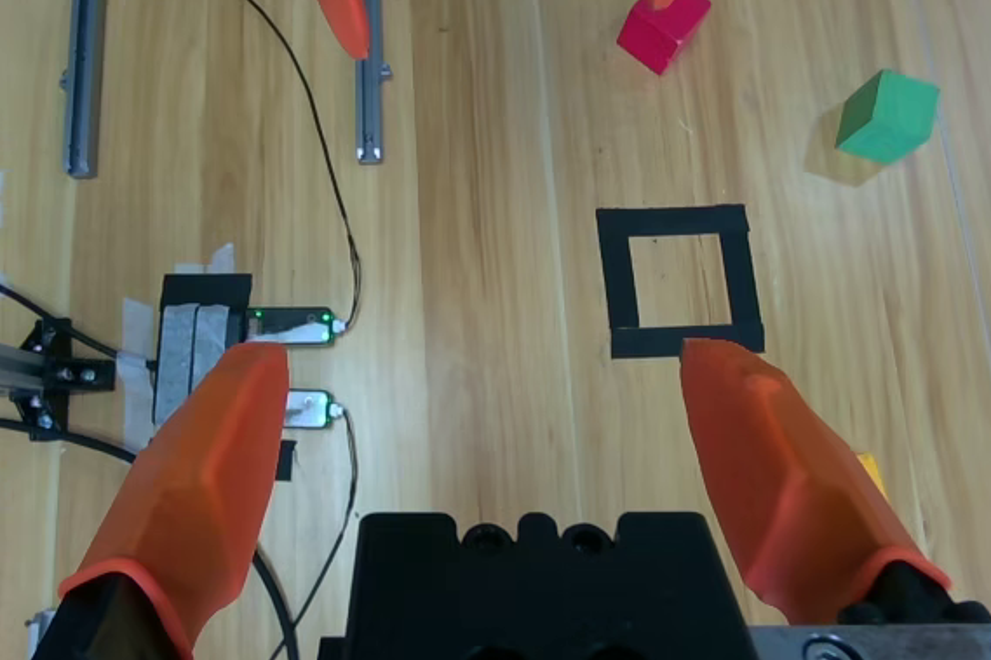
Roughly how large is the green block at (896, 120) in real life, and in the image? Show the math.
Physical size: about 5.8 cm
Edge pixels: (844, 104), (931, 131)
Size in pixels = sqrt((931 - 844)^2 + (131 - 104)^2) = 91 px
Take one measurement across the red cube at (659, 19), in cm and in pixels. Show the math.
Physical size: about 4.3 cm
Edge pixels: (636, 2), (688, 40)
Size in pixels = sqrt((688 - 636)^2 + (40 - 2)^2) = 64 px
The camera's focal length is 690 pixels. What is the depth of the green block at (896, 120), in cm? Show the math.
Depth = focal length * physical size / size in pixels = 690 * 5.8 / 91 = 44.0 cm
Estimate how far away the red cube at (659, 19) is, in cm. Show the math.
Depth = focal length * physical size / size in pixels = 690 * 4.3 / 64 = 46.4 cm
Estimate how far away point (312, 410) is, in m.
0.412
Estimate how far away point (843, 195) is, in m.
0.469
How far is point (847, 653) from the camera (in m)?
0.074
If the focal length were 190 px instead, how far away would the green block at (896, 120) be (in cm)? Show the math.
Depth = focal length * physical size / size in pixels = 190 * 5.8 / 91 = 12.1 cm
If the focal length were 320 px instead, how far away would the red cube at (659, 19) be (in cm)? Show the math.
Depth = focal length * physical size / size in pixels = 320 * 4.3 / 64 = 21.5 cm
